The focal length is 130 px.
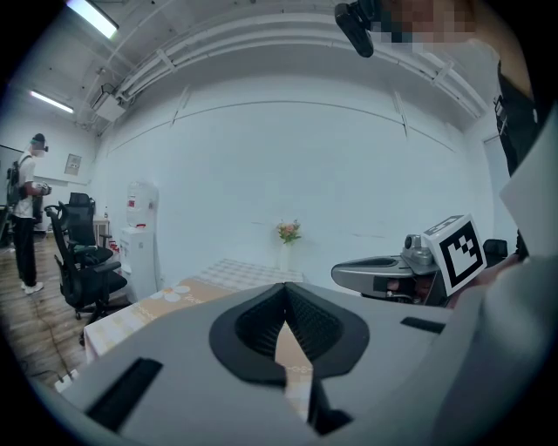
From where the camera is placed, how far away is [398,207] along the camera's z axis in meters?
0.797

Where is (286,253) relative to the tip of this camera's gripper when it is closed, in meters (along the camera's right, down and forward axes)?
(0.033, 0.196, 0.782)

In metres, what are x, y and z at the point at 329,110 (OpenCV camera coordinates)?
(0.410, -0.913, 0.890)

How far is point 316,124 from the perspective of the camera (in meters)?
0.900

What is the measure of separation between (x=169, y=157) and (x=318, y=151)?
149.5cm

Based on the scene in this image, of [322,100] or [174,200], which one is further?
[174,200]

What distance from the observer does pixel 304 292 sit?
0.090 m

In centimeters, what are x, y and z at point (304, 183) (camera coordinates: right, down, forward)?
(17.0, -24.5, 90.1)

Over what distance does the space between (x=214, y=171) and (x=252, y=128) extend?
47.8 cm

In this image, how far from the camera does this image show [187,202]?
1.038 meters

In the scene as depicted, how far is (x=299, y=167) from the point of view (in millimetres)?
909

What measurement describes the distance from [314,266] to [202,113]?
1.802m

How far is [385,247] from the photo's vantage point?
2.639 feet

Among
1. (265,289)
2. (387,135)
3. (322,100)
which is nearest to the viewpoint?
(265,289)

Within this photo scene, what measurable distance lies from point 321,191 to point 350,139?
496mm

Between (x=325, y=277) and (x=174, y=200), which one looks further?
(x=174, y=200)

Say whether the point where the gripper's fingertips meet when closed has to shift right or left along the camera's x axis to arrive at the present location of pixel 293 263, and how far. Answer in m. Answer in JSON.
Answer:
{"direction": "right", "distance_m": 0.083}

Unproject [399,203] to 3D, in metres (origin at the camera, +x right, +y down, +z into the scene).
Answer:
(0.906, -0.111, 0.796)

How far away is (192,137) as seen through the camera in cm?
105.4

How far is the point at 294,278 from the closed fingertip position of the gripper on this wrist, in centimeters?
72.5

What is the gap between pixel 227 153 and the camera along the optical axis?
0.991 metres

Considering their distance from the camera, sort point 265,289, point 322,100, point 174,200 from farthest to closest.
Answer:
point 174,200
point 322,100
point 265,289

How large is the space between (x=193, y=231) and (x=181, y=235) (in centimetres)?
16.5

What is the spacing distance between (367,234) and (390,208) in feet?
0.894

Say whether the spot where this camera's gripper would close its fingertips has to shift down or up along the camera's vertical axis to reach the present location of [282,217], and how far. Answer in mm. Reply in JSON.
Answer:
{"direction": "up", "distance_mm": 58}

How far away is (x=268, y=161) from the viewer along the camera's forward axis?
941 mm

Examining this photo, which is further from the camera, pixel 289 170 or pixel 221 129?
pixel 221 129
